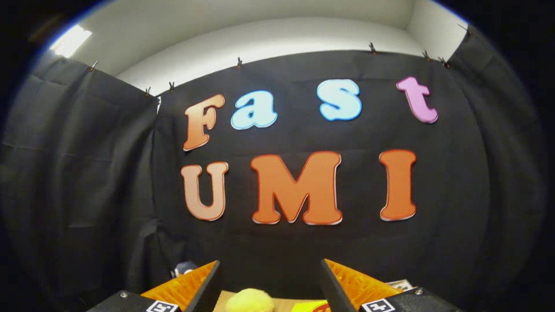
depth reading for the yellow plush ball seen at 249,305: 418 mm
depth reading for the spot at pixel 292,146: 813 mm
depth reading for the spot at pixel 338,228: 686 mm
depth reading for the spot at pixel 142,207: 882 mm
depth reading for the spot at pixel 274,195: 787 mm
